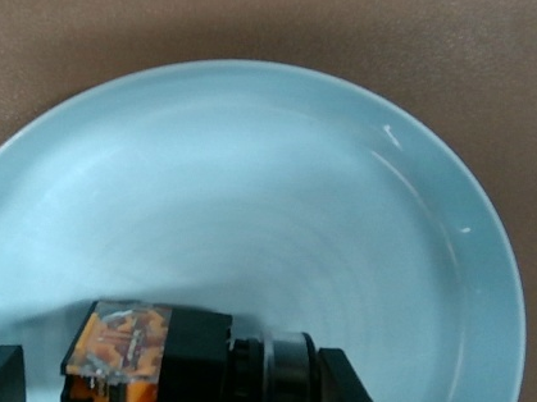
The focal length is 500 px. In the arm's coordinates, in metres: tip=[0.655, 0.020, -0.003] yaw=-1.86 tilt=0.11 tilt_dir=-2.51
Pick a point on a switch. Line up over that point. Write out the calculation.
Switch: at (172, 380)
Where the gripper would land: (170, 374)
Offset right in the image ~ 0.001 m
Offset up in the image ~ 0.019 m
Image right, in the arm's axes = (cos(yaw), sin(yaw)) = (cos(-1.86), sin(-1.86)) = (-0.285, -0.958)
Image up, in the arm's axes = (-sin(yaw), cos(yaw)) = (0.958, -0.285)
Move = offset right * image right + offset up * image up = 0.001 * (-0.285, -0.958) + 0.019 * (0.958, -0.285) = (0.018, -0.006) m
Target = tip + move = (0.655, 0.020) + (0.018, -0.006) = (0.673, 0.014) m
Distance to move = sqrt(0.018**2 + (-0.006)**2) = 0.019 m
Already lined up (within 0.02 m)? 0.019 < 0.02, so yes
